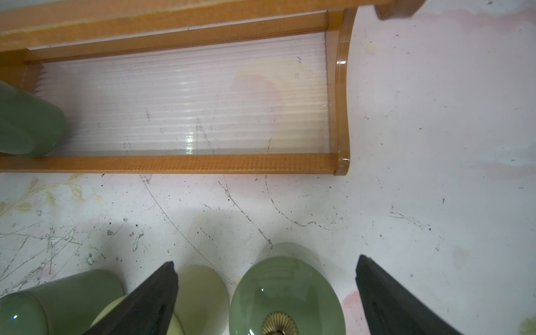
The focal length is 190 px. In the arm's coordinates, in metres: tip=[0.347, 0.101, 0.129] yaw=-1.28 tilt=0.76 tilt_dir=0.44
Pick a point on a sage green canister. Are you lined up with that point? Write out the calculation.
Sage green canister: pixel (58, 307)
Going straight down, the gripper lands at: (280, 247)
Error right in the picture ≈ -0.187 m
Error up in the picture ≈ -0.046 m
Picture right, in the arm's axes = (cos(yaw), sin(yaw)) = (cos(-1.28), sin(-1.28)) = (0.287, -0.958)
Picture up, in the arm's axes = (-sin(yaw), cos(yaw)) = (0.958, 0.287)
Move = error right × picture right + error up × picture up = -0.187 × (0.287, -0.958) + (-0.046) × (0.958, 0.287) = (-0.098, 0.166) m
Target = tip + move = (0.347, 0.101) + (-0.098, 0.166) = (0.249, 0.267) m
Distance to move = √((-0.098)² + 0.166²) = 0.193 m
Lined up (within 0.02 m)? 0.193 ≥ 0.02, so no
